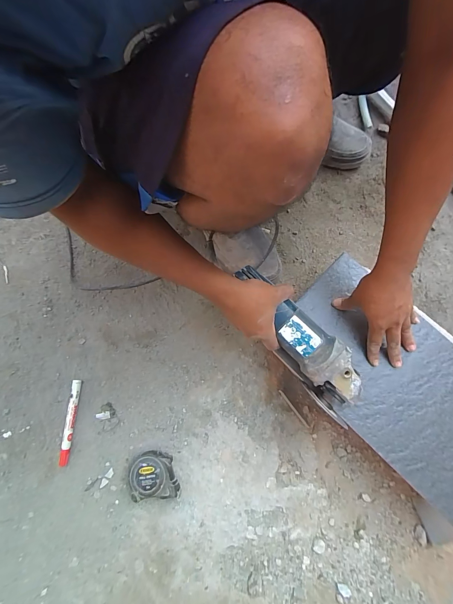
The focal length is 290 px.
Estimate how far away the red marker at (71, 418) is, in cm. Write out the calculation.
Edges: (77, 380), (62, 467)
Physical size across the line of sight ≈ 16.2 cm
Size in the image = √((77 − 62)² + (467 − 380)²) = 88 px
Distance = focal length × physical size ÷ size in the image = 290 × 16.2 ÷ 88 = 53.4 cm
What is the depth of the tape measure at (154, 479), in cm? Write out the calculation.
Edges: (128, 484), (179, 484)
Physical size across the line of sight ≈ 8.7 cm
Size in the image = 179 − 128 = 51 px
Distance = focal length × physical size ÷ size in the image = 290 × 8.7 ÷ 51 = 49.5 cm
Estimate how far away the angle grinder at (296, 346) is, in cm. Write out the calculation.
Edges: (241, 268), (354, 400)
Physical size across the line of sight ≈ 27.3 cm
Size in the image = √((354 − 241)² + (400 − 268)²) = 174 px
Distance = focal length × physical size ÷ size in the image = 290 × 27.3 ÷ 174 = 45.5 cm
